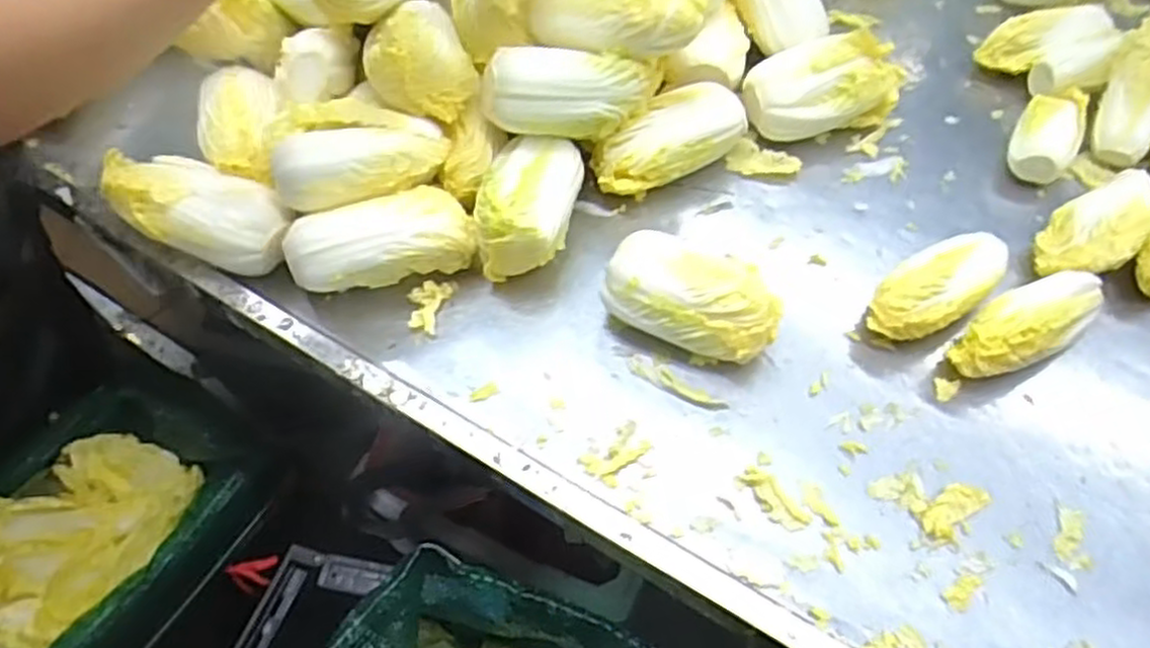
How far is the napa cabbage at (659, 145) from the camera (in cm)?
67.7
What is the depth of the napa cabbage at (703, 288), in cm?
58.5
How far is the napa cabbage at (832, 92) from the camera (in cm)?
69.6
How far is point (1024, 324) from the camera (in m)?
0.546
